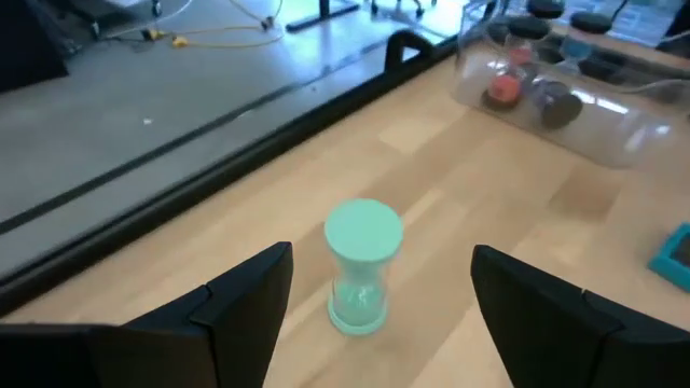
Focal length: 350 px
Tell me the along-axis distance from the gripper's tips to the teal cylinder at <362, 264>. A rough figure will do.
0.06 m

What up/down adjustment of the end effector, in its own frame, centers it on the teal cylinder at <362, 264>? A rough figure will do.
down: 0.04 m

